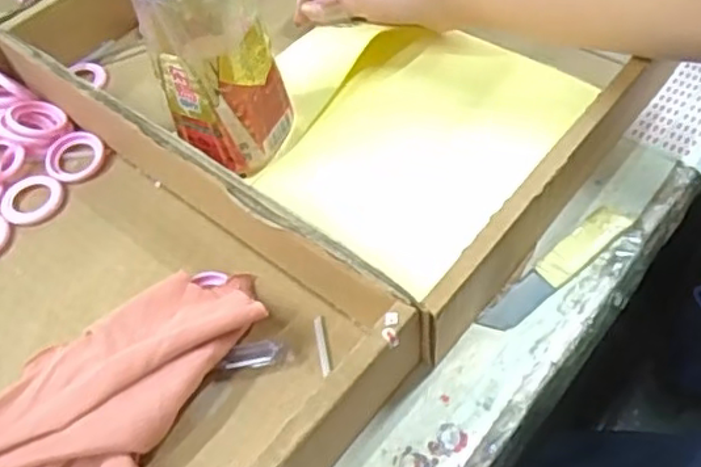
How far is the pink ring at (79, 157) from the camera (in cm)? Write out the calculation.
Opposite edges: (44, 157), (106, 157)
Actual size ≈ 4.1 cm
Size in the image = 106 - 44 = 62 px
Focal length ≈ 740 px
Depth = focal length × actual size / size in the image = 740 × 4.1 / 62 = 48.9 cm
